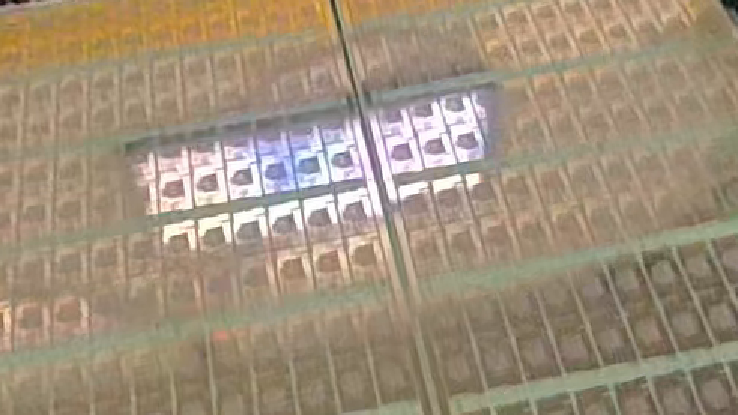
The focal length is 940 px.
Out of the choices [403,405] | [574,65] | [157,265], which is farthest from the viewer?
[574,65]

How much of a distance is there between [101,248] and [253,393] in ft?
0.509

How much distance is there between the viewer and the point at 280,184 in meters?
0.672

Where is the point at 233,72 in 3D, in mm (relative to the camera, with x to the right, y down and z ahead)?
(-108, -108, 750)

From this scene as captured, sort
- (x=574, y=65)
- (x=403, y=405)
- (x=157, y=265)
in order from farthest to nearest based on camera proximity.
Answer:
(x=574, y=65)
(x=157, y=265)
(x=403, y=405)

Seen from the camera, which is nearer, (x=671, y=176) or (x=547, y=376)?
(x=547, y=376)

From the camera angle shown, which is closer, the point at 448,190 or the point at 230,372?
the point at 230,372

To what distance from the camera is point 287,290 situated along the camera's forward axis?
2.026 ft

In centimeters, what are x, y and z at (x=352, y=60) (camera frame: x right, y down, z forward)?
(-1.3, -11.8, 74.9)

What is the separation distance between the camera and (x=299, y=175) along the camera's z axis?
0.676 meters

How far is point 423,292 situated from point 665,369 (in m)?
0.157

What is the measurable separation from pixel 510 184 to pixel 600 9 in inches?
8.30

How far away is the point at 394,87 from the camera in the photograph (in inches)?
28.66

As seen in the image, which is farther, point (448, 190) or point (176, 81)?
point (176, 81)

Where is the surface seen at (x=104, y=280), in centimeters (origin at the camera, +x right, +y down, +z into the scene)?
(-17.5, 4.8, 62.7)

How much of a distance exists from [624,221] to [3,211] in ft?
1.417

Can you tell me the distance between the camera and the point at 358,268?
0.626 meters

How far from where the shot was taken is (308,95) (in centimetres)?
72.7

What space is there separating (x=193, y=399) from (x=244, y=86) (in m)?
0.267

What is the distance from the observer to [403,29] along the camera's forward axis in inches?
30.40

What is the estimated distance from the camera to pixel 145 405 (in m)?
0.573

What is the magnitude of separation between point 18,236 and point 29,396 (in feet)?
0.406

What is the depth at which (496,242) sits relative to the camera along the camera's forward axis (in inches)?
24.99
